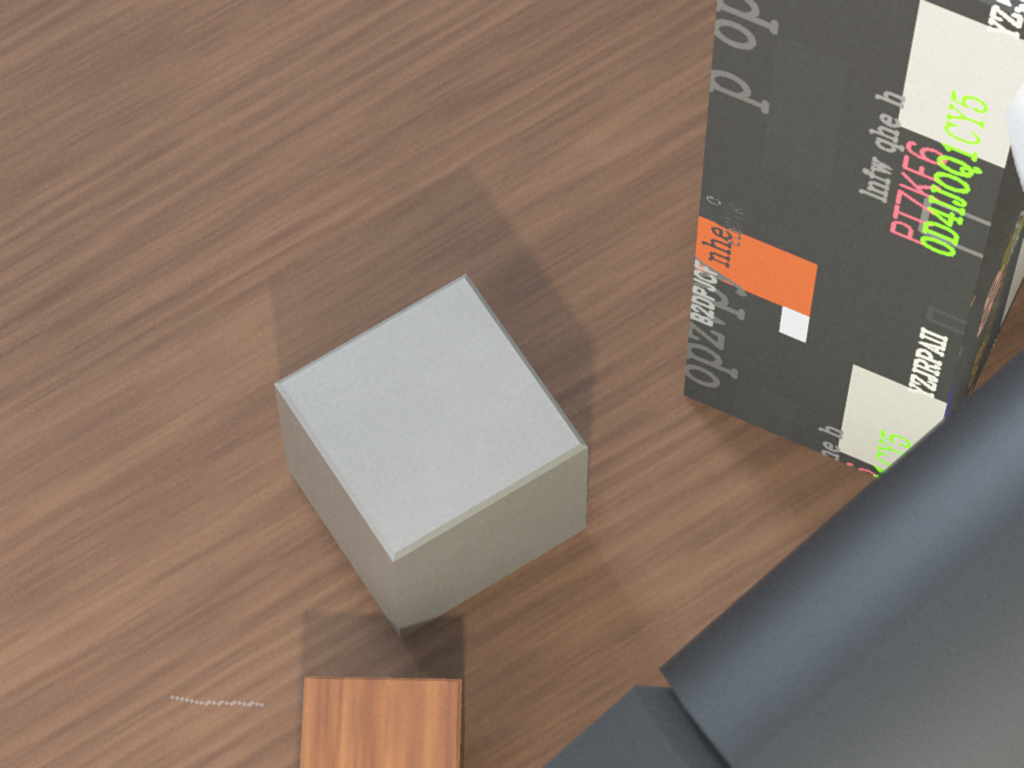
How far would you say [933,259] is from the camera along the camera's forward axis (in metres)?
0.709

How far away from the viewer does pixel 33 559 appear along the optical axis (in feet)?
2.635

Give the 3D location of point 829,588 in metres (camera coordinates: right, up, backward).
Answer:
(0.028, -0.018, -0.335)

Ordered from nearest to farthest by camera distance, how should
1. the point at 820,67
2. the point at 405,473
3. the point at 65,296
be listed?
the point at 820,67
the point at 405,473
the point at 65,296

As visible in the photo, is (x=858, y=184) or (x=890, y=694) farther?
(x=858, y=184)

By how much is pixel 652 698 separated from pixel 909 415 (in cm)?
43.8

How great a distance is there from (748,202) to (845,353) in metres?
0.053

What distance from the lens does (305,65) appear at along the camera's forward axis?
2.796ft

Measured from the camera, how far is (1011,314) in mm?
825

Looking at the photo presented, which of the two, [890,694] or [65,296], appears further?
[65,296]

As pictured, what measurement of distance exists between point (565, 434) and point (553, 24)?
0.131 meters

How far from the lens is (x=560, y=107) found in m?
0.847

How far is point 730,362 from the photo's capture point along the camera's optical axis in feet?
2.596

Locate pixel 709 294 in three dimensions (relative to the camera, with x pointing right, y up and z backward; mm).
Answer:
(40, 18, -767)

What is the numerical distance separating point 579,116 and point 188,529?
131mm

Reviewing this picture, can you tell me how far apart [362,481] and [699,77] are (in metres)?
0.147

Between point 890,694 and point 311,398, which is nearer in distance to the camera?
point 890,694

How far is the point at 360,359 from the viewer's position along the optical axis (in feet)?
2.528

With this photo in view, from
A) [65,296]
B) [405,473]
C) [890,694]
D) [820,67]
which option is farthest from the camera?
[65,296]

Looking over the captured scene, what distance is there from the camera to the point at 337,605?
2.620ft

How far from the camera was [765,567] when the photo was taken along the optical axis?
80.1 cm

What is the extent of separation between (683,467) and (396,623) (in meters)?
0.073

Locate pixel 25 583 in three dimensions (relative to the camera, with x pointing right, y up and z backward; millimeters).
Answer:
(-104, -43, -801)
